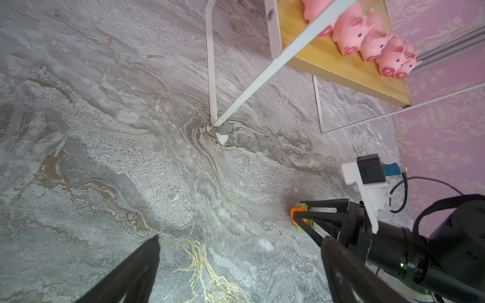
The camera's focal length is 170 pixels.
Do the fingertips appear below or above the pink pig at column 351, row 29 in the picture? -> below
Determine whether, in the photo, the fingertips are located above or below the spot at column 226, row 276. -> above
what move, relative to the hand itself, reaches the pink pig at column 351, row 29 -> right: 107 mm / up: 110 mm / forward: 132 mm
